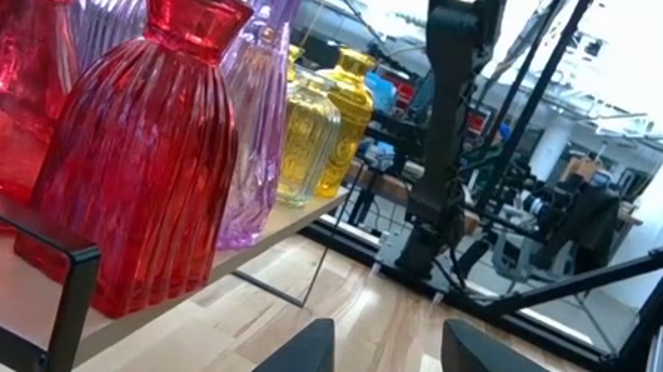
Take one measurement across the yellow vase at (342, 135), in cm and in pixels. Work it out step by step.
Real span ~ 11.6 cm
Opposite edges: (340, 183), (348, 49)
Span in pixels = sqrt((348 - 340)**2 + (183 - 49)**2) = 134 px
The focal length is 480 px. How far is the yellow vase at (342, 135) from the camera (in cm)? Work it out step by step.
Distance from the camera = focal length * real span / span in pixels = 480 * 11.6 / 134 = 41.6 cm
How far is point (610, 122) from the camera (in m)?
4.264
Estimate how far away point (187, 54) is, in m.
0.159
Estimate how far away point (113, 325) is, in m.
0.163
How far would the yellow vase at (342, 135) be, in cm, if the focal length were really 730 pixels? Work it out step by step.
Distance from the camera = focal length * real span / span in pixels = 730 * 11.6 / 134 = 63.2 cm
